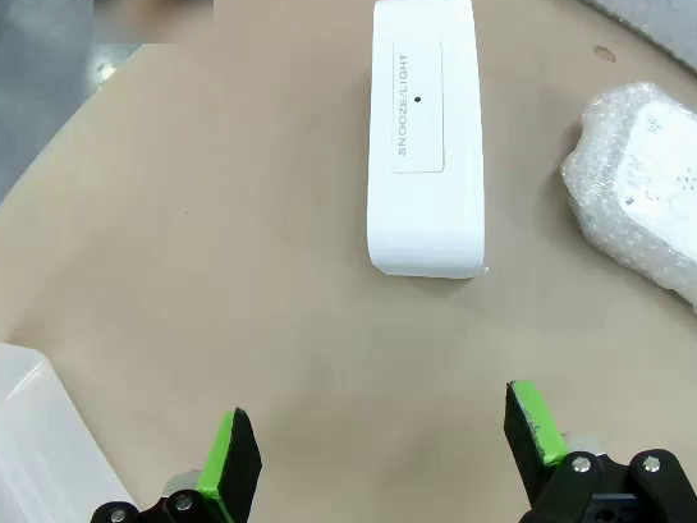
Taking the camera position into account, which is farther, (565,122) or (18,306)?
(18,306)

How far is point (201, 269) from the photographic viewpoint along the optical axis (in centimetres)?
27.2

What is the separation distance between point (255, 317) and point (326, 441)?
0.267 feet

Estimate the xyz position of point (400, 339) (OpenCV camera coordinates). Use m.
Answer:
(0.028, 0.042, 0.244)

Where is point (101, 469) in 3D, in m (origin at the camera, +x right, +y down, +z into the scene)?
(-0.159, 0.133, 0.248)

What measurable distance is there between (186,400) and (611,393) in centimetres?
24.8

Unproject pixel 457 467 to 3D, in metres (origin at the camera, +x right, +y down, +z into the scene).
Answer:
(0.059, 0.111, 0.228)

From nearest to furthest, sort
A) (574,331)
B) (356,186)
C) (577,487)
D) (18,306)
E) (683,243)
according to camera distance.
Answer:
(577,487) < (683,243) < (574,331) < (356,186) < (18,306)

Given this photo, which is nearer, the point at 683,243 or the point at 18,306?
the point at 683,243

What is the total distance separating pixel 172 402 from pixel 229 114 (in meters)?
0.186

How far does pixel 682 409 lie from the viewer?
20.6cm

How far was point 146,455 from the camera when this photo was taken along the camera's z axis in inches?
10.35

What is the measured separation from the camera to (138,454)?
26.4 cm

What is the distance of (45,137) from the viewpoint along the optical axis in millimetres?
1455

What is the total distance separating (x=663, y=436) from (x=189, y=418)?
0.922ft

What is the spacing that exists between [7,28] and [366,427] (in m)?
2.532

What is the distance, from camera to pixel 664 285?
20.7 cm

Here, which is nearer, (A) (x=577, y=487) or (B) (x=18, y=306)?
(A) (x=577, y=487)

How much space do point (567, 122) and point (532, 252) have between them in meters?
0.082

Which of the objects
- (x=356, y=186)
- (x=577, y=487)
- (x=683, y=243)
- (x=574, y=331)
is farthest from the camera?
(x=356, y=186)

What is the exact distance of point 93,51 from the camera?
57.48 inches

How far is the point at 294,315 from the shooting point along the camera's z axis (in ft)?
0.842

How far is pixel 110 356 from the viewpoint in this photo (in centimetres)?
27.7
